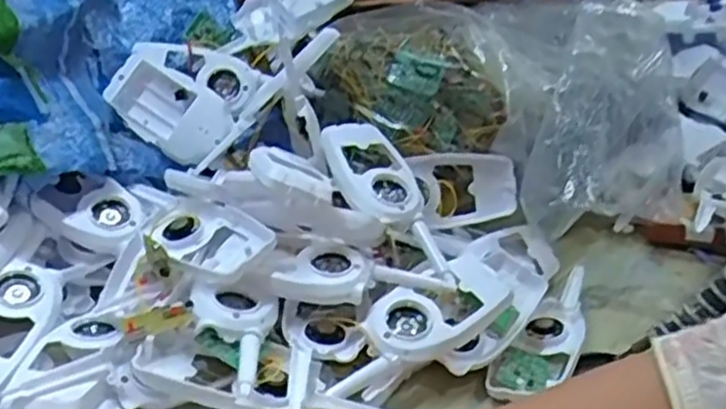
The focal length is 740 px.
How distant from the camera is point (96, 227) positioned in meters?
0.557

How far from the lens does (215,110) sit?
628mm

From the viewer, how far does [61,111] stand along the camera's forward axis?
0.577m

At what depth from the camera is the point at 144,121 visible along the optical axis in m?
0.625

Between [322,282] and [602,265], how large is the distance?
0.284 metres

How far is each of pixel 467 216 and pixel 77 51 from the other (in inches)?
13.89

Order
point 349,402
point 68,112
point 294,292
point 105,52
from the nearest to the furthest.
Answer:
point 349,402
point 294,292
point 68,112
point 105,52

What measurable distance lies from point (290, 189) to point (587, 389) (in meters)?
0.278

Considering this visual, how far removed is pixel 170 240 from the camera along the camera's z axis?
53.3 centimetres

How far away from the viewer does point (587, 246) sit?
0.677 meters

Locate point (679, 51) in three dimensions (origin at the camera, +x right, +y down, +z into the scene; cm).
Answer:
(36.6, -17.7, 85.9)

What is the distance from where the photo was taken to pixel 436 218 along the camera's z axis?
60.5cm

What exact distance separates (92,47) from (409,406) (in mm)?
397

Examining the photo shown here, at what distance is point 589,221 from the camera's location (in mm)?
694

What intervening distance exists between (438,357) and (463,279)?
0.188 feet

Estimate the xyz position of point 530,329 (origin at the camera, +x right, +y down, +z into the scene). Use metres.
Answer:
(0.125, 0.093, 0.552)

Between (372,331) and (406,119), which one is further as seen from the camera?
(406,119)

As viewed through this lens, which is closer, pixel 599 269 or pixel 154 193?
pixel 154 193

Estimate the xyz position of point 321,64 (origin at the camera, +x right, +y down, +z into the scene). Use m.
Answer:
(-0.037, -0.123, 0.656)

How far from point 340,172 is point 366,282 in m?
0.098

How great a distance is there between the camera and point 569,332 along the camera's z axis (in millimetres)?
545

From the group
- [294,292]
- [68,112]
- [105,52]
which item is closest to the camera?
[294,292]
